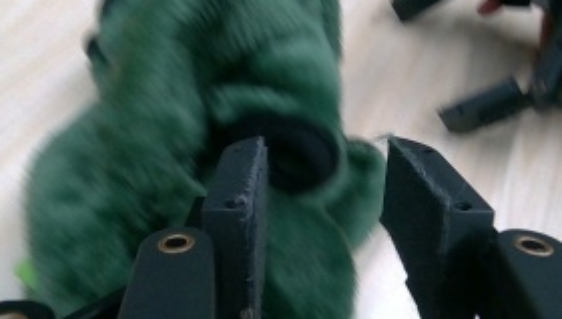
**From the camera, how far is the surface at 37,235, in centimeters? Answer in JSON.**
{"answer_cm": 12.7}

**I need to know: is the surface at 277,223 over 29 cm from the camera? Answer in JSON.**
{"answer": false}

**Which is farther from the spot the photo was taken from, the surface at 9,253 or the surface at 195,5? Answer in JSON.**
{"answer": "surface at 9,253"}

**The surface at 368,305 — depth, in centimeters? Answer in JSON.**
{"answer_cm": 17.9}

**How far from the camera would you say the surface at 432,183 is, in centimeters? Answer in JSON.**
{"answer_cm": 8.0}

